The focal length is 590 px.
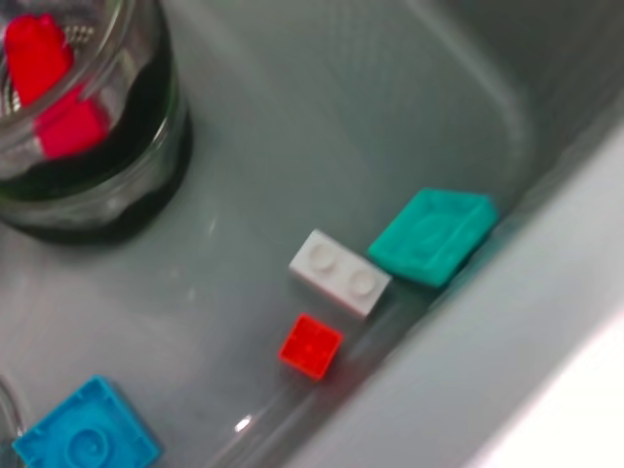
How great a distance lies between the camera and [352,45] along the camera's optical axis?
23.7 cm

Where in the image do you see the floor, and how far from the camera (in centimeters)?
[245,128], 22.7 centimeters

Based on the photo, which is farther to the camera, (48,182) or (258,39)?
(258,39)

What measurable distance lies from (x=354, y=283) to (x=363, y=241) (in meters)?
0.019

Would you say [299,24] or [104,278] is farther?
[299,24]

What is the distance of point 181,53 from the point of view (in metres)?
0.235

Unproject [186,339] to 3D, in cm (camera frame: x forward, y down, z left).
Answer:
(20.6, 3.5, 4.1)

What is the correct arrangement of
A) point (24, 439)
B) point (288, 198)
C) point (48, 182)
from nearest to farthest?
point (48, 182)
point (24, 439)
point (288, 198)

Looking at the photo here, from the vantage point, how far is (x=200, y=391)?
201 millimetres

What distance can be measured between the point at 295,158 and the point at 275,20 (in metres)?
0.060

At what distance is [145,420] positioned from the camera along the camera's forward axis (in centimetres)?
19.9

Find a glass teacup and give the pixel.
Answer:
(79,117)

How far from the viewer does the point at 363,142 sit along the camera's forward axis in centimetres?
22.5

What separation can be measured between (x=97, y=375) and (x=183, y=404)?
0.030m

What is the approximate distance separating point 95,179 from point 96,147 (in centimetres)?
1.5

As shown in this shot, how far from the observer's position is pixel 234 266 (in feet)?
0.697

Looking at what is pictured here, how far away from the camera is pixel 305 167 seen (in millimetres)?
223

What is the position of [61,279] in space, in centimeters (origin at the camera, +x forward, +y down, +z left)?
(21.1, 1.5, 8.6)

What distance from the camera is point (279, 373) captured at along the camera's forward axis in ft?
0.664
